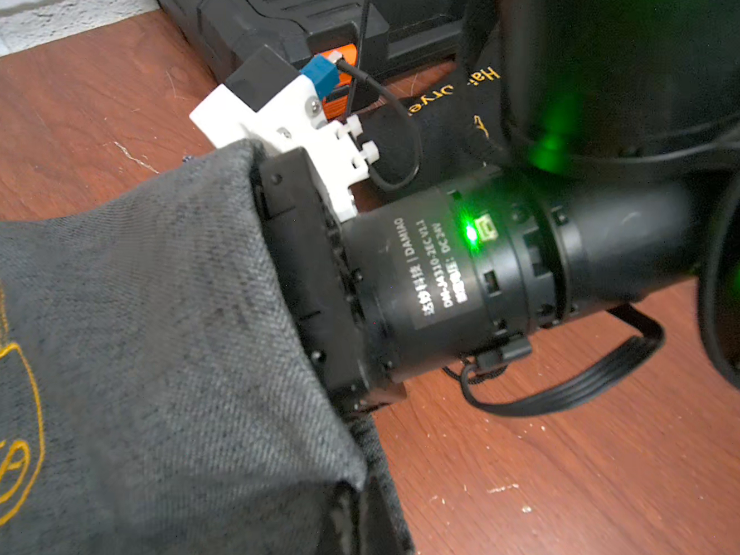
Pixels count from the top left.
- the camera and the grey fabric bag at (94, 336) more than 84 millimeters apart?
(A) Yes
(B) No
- (A)
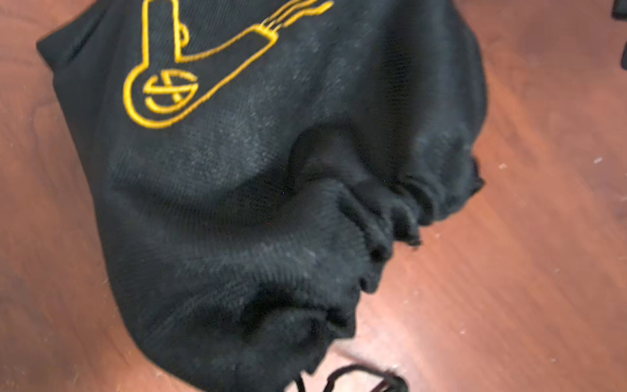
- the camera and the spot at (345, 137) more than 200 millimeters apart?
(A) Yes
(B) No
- (B)
